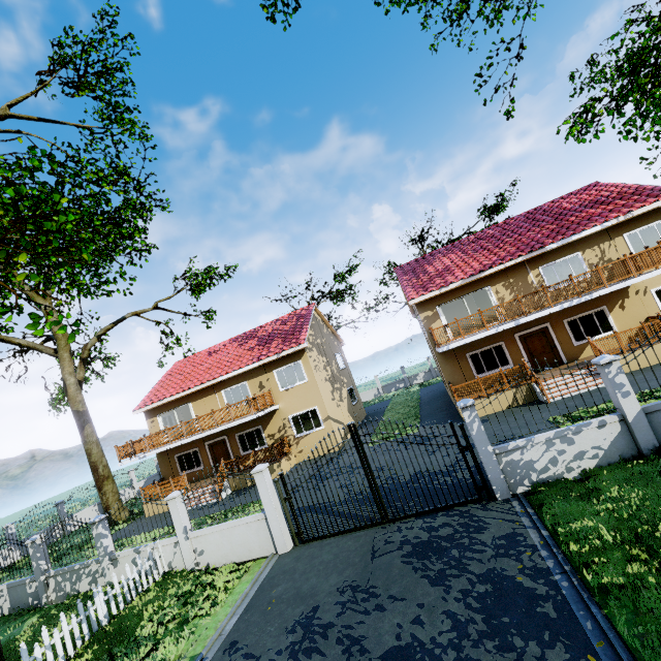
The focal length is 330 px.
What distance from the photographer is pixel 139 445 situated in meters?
20.1

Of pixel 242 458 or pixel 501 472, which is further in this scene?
pixel 242 458

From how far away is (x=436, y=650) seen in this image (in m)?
4.94

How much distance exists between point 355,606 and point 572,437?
248 inches

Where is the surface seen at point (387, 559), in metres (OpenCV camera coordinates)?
(1.31, 5.22, 7.54)

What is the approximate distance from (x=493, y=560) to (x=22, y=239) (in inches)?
447

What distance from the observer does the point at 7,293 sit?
1371 cm

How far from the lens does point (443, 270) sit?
19.6m

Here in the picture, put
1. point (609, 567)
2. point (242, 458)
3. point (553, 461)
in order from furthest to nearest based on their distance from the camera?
point (242, 458) > point (553, 461) > point (609, 567)

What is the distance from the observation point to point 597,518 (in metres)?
6.21

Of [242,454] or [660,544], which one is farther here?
[242,454]

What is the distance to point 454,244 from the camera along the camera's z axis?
2283 cm

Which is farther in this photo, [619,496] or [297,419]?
[297,419]

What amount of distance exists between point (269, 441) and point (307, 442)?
2.57m

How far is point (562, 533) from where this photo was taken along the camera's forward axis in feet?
20.1

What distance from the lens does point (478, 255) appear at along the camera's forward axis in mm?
19156

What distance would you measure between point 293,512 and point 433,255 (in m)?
18.7

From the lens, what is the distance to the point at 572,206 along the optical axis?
19156 mm

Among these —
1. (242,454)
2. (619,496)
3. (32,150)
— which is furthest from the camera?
(242,454)

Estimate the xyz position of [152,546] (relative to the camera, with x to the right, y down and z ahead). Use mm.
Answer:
(-5925, 7196, 10992)

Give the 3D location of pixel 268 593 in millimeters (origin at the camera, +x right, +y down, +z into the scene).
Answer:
(-1505, 6331, 7961)

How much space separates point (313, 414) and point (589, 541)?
51.4 ft

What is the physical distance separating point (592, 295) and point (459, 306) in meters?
10.3
